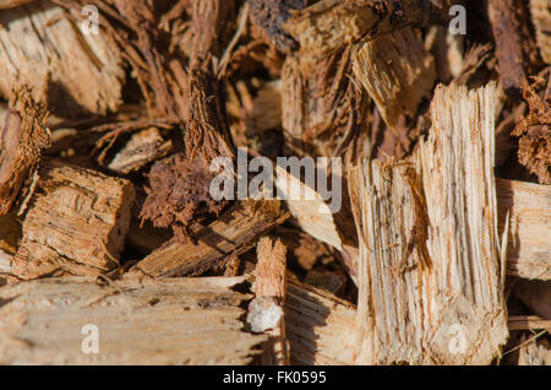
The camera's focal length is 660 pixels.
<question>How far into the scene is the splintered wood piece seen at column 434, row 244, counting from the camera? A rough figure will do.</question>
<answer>11 cm</answer>
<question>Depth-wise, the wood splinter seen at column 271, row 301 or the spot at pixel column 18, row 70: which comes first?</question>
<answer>The wood splinter seen at column 271, row 301</answer>
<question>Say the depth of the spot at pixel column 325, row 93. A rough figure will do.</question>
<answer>13 cm</answer>
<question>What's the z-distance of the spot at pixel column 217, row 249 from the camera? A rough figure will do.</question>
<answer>12 cm</answer>
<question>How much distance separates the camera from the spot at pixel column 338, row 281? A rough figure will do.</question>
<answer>12 cm</answer>
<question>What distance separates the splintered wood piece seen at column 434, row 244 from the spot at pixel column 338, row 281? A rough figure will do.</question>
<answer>2 cm</answer>
